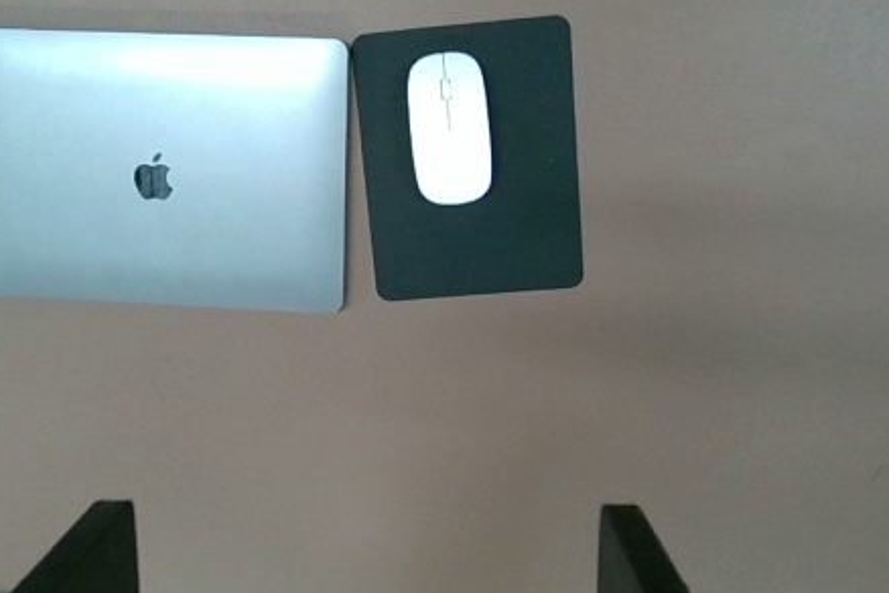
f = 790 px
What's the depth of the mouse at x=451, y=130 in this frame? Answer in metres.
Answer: Estimated at 0.597 m.
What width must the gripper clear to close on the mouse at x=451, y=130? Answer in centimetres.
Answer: Looks like 6.0 cm.
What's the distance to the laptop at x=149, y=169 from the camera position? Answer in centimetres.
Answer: Around 61.1 cm.
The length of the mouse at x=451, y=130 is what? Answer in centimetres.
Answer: Roughly 11.3 cm at its longest.
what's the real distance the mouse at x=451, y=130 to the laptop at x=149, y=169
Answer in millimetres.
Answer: I'd say 236 mm.
